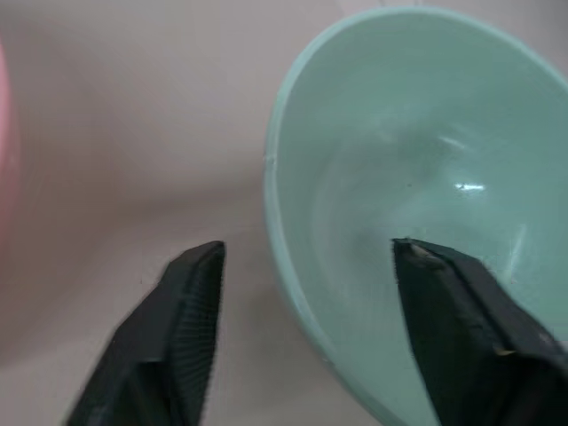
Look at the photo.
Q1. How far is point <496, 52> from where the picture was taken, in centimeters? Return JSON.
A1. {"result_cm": 13.5}

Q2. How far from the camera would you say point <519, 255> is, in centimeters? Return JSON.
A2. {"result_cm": 15.4}

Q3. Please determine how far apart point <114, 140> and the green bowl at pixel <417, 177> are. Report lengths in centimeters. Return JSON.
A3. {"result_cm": 12.9}

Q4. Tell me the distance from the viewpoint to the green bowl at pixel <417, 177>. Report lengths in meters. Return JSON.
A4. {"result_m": 0.158}

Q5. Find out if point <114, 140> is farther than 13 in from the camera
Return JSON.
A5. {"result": false}

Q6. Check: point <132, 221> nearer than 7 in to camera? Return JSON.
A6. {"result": true}

